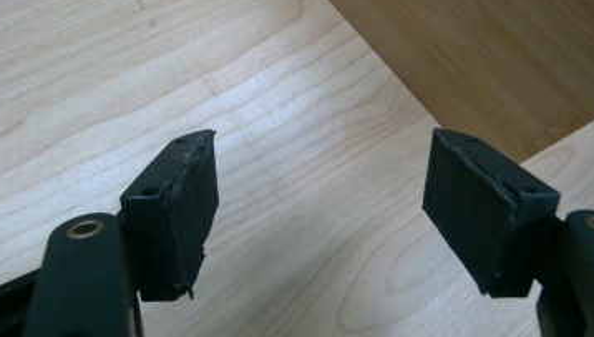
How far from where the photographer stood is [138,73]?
15.0 centimetres

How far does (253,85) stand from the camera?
0.501 ft

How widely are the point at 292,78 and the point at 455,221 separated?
9.4 centimetres

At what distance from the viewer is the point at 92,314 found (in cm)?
5.1

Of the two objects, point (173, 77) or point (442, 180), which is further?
point (173, 77)

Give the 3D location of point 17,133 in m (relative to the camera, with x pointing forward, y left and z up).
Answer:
(0.135, 0.106, 0.013)

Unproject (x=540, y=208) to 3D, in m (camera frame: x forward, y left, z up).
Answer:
(0.069, -0.047, -0.008)

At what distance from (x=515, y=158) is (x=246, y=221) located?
10.0cm

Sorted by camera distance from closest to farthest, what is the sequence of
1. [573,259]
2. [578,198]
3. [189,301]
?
[573,259], [189,301], [578,198]

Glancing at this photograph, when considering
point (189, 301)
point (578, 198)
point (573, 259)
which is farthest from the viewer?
point (578, 198)

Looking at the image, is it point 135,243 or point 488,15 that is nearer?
point 135,243

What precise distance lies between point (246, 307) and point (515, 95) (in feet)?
0.369

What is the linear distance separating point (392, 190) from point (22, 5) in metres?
0.179

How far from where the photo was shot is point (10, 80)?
0.471 feet

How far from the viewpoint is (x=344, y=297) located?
124 mm

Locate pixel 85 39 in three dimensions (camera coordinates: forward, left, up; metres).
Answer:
(0.154, 0.091, 0.056)

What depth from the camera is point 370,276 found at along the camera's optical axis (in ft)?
0.420

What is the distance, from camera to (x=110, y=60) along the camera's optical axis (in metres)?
0.151

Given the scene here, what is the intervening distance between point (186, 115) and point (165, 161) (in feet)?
0.212

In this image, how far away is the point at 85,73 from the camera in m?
0.148

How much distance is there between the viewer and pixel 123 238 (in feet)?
0.228

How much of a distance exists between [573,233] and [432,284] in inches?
2.76

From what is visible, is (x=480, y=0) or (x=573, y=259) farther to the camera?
(x=480, y=0)
